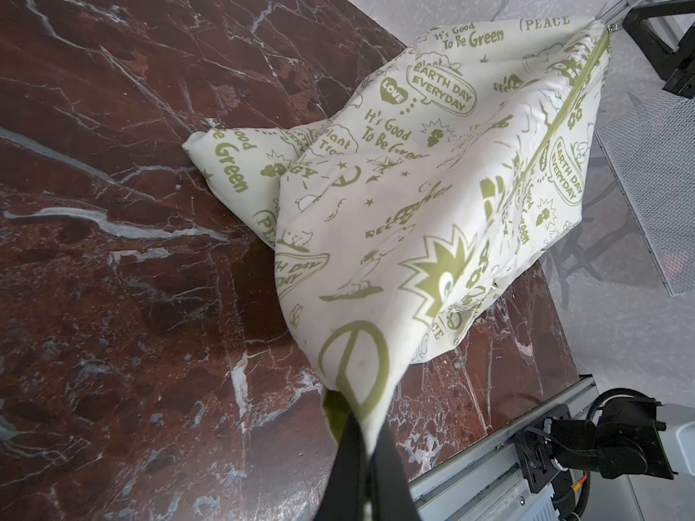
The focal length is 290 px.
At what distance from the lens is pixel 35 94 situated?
224 mm

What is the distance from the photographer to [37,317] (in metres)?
0.188

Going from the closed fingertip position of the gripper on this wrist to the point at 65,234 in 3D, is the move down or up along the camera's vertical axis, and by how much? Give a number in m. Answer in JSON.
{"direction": "up", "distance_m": 0.067}

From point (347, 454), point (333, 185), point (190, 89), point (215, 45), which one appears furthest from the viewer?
point (215, 45)

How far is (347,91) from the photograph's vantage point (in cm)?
44.7

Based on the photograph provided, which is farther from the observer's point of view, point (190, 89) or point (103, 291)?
point (190, 89)

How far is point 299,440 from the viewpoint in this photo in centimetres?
24.6

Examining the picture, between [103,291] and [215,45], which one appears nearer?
[103,291]

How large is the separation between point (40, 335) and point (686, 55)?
575 millimetres

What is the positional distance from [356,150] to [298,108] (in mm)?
159

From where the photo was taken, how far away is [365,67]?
1.640 feet

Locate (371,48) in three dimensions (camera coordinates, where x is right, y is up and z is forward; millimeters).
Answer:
(46, 365, 534)

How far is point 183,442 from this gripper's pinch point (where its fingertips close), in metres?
0.173

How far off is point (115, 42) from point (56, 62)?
2.04 inches

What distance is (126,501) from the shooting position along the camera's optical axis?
18.3 cm

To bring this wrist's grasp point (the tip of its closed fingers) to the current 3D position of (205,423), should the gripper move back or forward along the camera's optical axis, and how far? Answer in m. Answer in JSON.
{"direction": "forward", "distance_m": 0.122}

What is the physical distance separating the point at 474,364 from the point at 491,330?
0.274 feet

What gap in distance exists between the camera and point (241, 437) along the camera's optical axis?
0.225 metres

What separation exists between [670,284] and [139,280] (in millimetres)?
767

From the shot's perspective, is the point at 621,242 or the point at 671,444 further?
the point at 621,242

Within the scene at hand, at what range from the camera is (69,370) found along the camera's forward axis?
0.188 m

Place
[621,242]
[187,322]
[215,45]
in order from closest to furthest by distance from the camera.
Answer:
[187,322], [215,45], [621,242]

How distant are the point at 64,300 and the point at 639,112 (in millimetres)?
919

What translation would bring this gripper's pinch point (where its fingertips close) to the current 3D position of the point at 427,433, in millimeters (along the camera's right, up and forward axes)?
(85, -131, 229)

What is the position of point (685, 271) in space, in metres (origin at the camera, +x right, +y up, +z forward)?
(0.602, -0.018, 0.474)

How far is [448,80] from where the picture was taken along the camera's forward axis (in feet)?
0.843

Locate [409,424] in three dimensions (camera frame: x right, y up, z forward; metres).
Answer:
(0.069, -0.167, 0.313)
